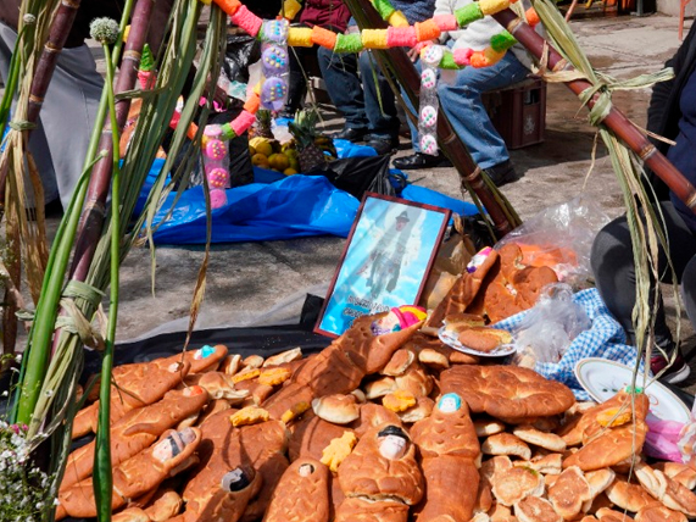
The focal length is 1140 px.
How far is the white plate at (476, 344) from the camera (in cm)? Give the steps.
Edges: (439, 339), (513, 339)
Physical size ≈ 22.6 cm
Size in pixels = 513 − 439 = 74 px
Depth = focal length × physical size / size in pixels = 1140 × 22.6 / 74 = 348.2 cm
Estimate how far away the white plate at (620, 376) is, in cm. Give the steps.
Edges: (574, 376), (688, 407)
Physical size ≈ 34.9 cm
Size in pixels = √((688 − 574)² + (407 − 376)²) = 118 px
Depth = focal length × physical size / size in pixels = 1140 × 34.9 / 118 = 337.2 cm
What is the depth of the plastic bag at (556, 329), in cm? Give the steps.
Edges: (574, 296), (515, 361)
Physical size ≈ 27.5 cm
Size in pixels = √((574 − 515)² + (361 − 296)²) = 88 px
Depth = focal length × physical size / size in pixels = 1140 × 27.5 / 88 = 356.2 cm
